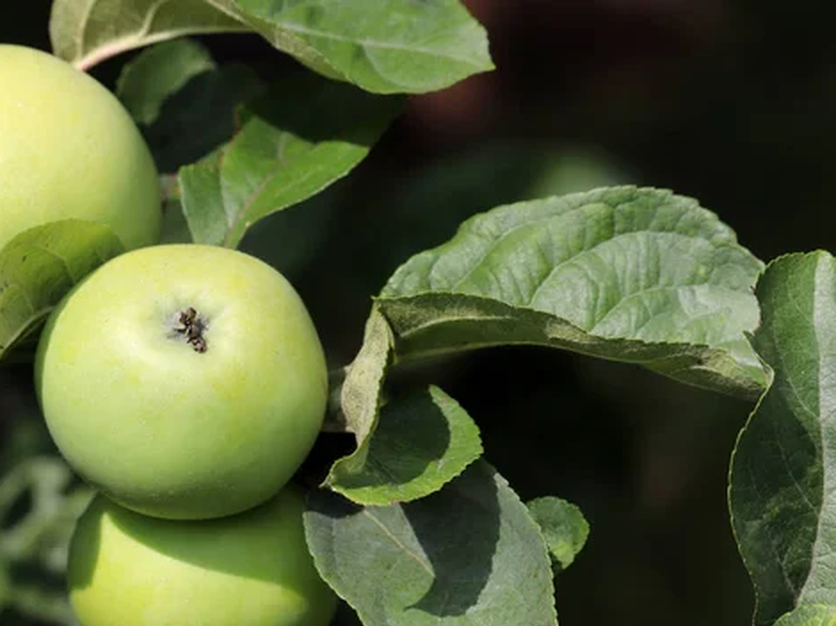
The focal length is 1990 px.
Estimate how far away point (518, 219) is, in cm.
48.7
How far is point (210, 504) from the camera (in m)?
0.455
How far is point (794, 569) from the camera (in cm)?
45.7
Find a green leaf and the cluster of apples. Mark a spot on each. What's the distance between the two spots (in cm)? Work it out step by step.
Green leaf: at (587, 287), depth: about 47.9 cm
Cluster of apples: at (120, 354), depth: about 44.1 cm
Gap across the image: about 11.0 cm
Depth gap = 47.9 - 44.1 = 3.8 cm
Total distance = sqrt(gap across the image^2 + depth gap^2) = sqrt(11.0^2 + 3.8^2) = 11.6 cm
